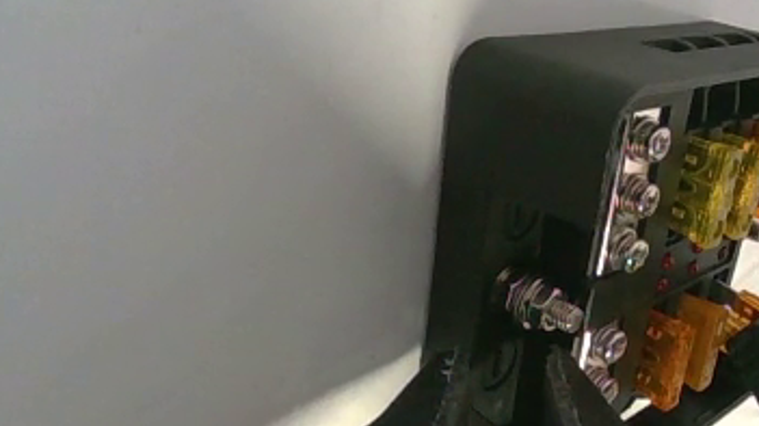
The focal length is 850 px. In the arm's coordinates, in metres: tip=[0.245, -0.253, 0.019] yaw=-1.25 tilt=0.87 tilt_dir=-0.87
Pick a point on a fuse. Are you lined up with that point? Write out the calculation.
Fuse: at (667, 349)
Spot straight below the gripper: (471, 358)
Offset right in the image ~ 0.029 m
Offset up in the image ~ -0.003 m
Image right, in the arm's axes = (cos(yaw), sin(yaw)) = (cos(-1.25), sin(-1.25)) = (0.315, -0.949)
Image up, in the arm's axes = (-sin(yaw), cos(yaw)) = (0.949, 0.315)
Move = offset right * image right + offset up * image up = 0.029 * (0.315, -0.949) + (-0.003) * (0.949, 0.315) = (0.006, -0.028) m
Goal = tip + move = (0.245, -0.253) + (0.006, -0.028) = (0.251, -0.281) m
Distance to move = sqrt(0.006**2 + (-0.028)**2) = 0.029 m
Lined up (within 0.02 m)? 0.029 >= 0.02, so no
